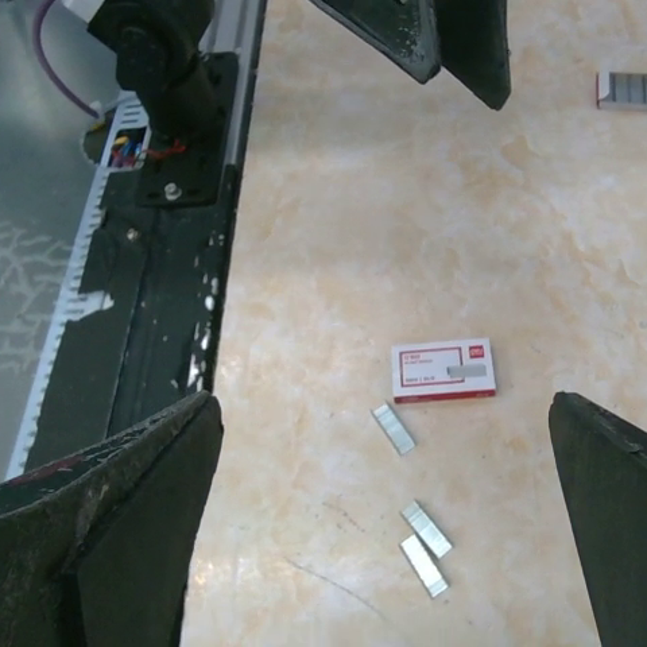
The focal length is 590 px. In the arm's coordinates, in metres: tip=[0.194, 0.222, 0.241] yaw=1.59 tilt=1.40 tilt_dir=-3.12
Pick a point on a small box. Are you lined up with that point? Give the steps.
Small box: at (444, 370)
Spot straight below the gripper: (412, 557)
Error right in the image ~ 0.022 m
Error up in the image ~ 0.119 m
Image right, in the arm's axes = (cos(yaw), sin(yaw)) = (cos(1.59), sin(1.59)) = (-0.019, 1.000)
Image up, in the arm's axes = (-sin(yaw), cos(yaw)) = (-1.000, -0.019)
Move = error right * image right + error up * image up = 0.022 * (-0.019, 1.000) + 0.119 * (-1.000, -0.019) = (-0.119, 0.020) m
Target = tip + move = (0.194, 0.222) + (-0.119, 0.020) = (0.075, 0.242) m
Length of the move = sqrt((-0.119)**2 + 0.020**2) = 0.121 m
Lined up (within 0.02 m)? 0.121 >= 0.02, so no
